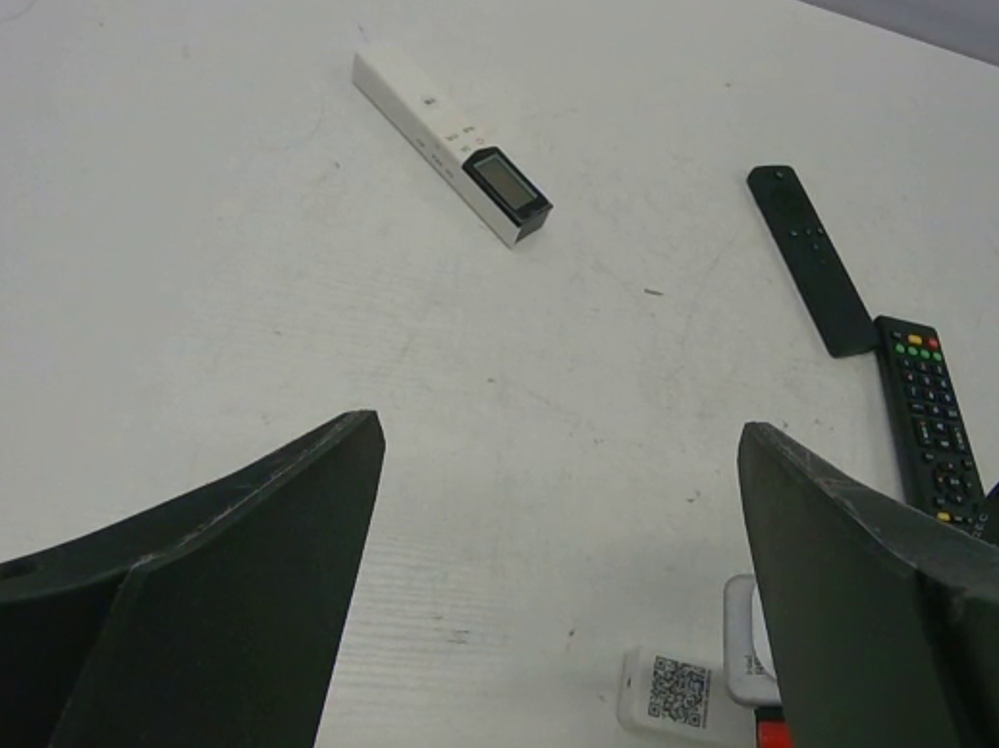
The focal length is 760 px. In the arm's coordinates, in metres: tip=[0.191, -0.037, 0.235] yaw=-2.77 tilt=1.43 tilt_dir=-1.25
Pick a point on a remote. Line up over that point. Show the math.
Remote: at (837, 309)
Going straight down, the gripper lands at: (406, 630)
Error right in the picture ≈ 0.251 m
Error up in the picture ≈ 0.218 m
Picture right, in the arm's axes = (cos(yaw), sin(yaw)) = (cos(-2.77), sin(-2.77)) = (-0.932, -0.363)
Picture up, in the arm's axes = (-sin(yaw), cos(yaw)) = (0.363, -0.932)
Move = error right · picture right + error up · picture up = 0.251 · (-0.932, -0.363) + 0.218 · (0.363, -0.932) = (-0.155, -0.294) m
Goal = tip + move = (0.191, -0.037) + (-0.155, -0.294) = (0.036, -0.331) m
Distance to move = √((-0.155)² + (-0.294)²) = 0.332 m
Lined up before moving (within 0.02 m)? 0.332 ≥ 0.02, so no
